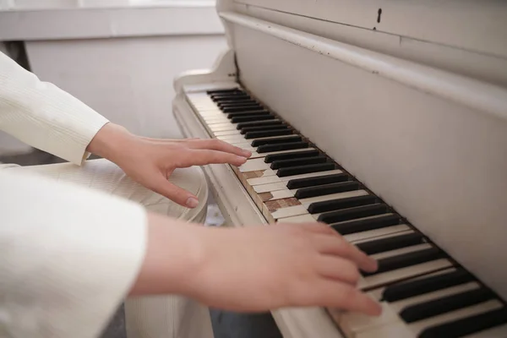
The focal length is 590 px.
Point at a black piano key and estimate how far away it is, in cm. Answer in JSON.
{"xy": [426, 285], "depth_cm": 57.9}
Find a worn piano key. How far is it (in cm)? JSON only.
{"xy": [399, 306], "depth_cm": 56.3}
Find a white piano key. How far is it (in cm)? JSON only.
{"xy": [291, 177], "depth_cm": 79.1}
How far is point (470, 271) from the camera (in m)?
0.603
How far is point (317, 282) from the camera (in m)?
0.512
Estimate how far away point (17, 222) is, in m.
0.467
